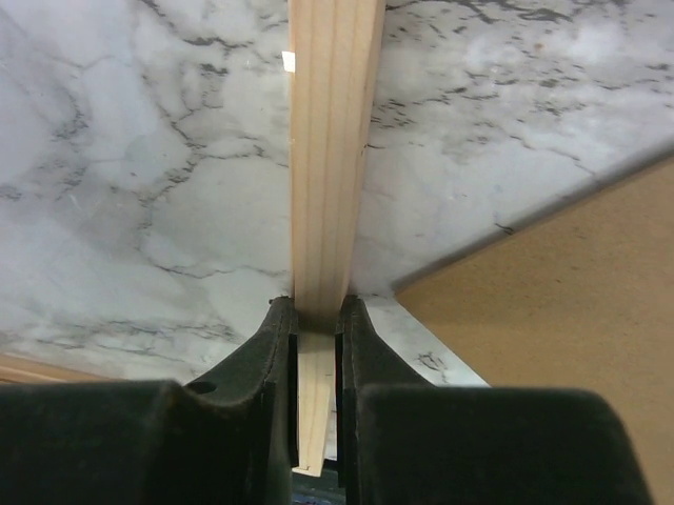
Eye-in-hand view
closer to viewer the point at (x=20, y=329) vs the point at (x=245, y=241): the point at (x=245, y=241)
distance camera to the point at (x=611, y=338): 13.6 centimeters
the point at (x=638, y=94) camera depth: 9.1 centimeters
